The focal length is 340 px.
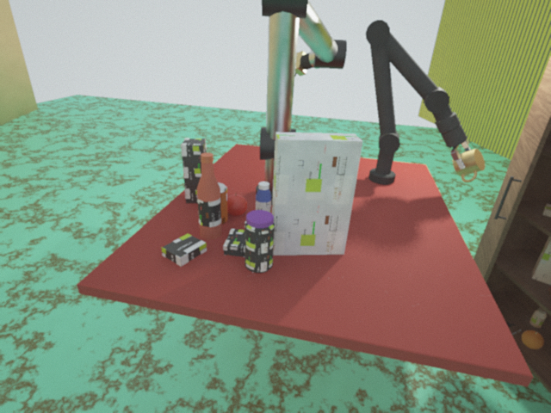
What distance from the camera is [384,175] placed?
1309mm

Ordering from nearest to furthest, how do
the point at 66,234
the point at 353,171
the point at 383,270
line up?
the point at 353,171 < the point at 383,270 < the point at 66,234

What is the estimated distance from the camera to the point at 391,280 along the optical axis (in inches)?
31.81

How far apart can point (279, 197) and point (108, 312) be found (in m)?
1.174

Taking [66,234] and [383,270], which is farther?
[66,234]

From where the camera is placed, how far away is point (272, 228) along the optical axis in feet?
2.505

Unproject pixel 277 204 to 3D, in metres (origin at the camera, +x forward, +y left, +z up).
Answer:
(0.808, -0.005, 0.005)

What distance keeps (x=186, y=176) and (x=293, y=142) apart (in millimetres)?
456

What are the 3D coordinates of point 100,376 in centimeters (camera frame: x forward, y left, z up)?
(126.0, 64.7, -62.8)

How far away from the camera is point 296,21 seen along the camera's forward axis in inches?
34.01

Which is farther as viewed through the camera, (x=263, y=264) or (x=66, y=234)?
(x=66, y=234)

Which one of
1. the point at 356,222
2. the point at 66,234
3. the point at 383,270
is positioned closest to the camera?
the point at 383,270

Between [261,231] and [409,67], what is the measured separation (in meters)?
0.815

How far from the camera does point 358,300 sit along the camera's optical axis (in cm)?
74.0

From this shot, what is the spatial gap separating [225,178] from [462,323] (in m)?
0.907

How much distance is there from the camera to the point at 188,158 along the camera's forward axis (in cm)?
103.9

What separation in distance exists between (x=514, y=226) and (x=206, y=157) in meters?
1.492

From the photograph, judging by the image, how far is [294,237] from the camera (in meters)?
0.855

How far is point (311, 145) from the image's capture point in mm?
748

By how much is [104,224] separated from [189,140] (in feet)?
4.792

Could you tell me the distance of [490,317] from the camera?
0.714 metres

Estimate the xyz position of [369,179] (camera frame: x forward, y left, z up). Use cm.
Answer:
(134.9, -37.3, 10.7)
